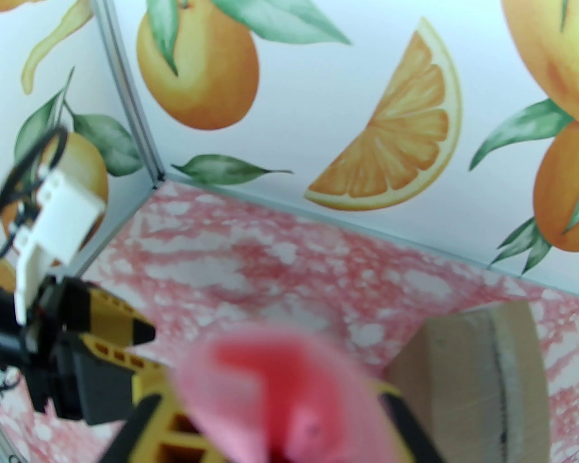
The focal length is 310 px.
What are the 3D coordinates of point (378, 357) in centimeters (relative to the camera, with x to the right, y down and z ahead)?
(14.4, 18.8, 35.1)

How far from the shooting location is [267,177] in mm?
564

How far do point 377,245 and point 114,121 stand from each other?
0.581 metres

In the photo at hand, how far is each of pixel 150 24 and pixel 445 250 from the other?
0.665 meters

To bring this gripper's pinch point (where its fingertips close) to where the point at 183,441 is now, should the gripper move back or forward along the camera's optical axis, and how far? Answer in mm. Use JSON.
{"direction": "back", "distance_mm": 46}

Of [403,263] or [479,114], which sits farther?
[403,263]

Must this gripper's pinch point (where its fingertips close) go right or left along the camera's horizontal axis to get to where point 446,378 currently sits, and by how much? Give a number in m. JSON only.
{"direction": "right", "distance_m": 0.137}

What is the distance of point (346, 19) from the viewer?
299mm

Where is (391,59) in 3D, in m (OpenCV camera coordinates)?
(0.149, -0.195, 0.310)

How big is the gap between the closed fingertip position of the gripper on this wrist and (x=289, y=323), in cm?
33.2

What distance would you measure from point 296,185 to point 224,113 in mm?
181

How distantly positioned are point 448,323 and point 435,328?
0.49 inches

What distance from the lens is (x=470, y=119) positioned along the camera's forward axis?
1.001ft

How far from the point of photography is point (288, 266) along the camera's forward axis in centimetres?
47.4

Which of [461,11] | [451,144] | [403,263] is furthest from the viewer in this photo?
[403,263]

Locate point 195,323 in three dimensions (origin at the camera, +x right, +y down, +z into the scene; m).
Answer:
(-0.113, 0.157, 0.416)

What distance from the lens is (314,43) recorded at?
34.2 centimetres

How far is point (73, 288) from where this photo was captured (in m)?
0.186

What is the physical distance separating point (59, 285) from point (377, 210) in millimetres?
465

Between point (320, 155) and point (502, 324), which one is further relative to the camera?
point (320, 155)

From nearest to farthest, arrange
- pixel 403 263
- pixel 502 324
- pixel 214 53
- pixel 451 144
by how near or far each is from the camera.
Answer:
pixel 502 324 → pixel 451 144 → pixel 214 53 → pixel 403 263

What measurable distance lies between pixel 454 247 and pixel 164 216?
0.554 m

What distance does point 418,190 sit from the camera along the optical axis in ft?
1.384

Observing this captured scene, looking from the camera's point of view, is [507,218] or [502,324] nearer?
[502,324]

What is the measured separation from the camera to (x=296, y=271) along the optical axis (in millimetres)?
466

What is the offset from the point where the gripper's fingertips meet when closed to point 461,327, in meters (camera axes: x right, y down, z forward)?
(0.159, 0.045, 0.113)

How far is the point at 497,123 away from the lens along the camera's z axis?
28.4cm
